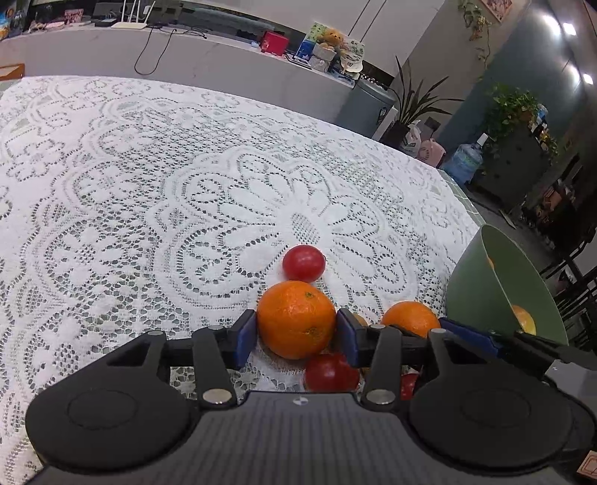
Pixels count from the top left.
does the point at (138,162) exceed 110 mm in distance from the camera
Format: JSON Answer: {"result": true}
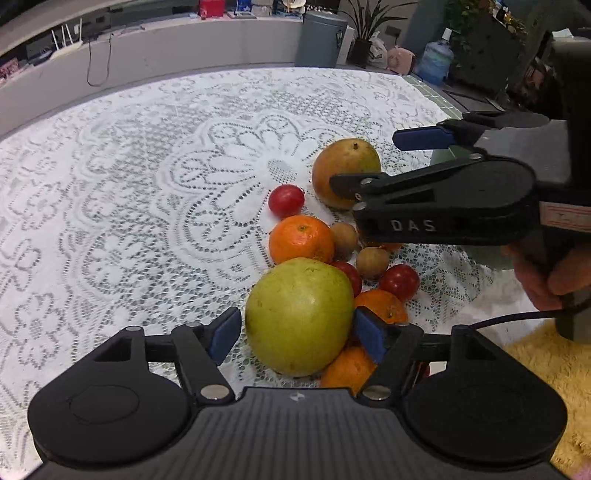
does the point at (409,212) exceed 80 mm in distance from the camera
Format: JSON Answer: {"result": true}
